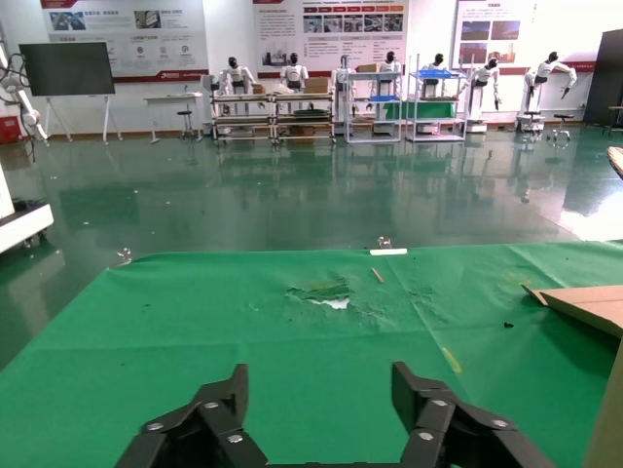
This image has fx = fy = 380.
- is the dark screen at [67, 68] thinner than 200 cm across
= yes
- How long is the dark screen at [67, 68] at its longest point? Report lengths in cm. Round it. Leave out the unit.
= 109
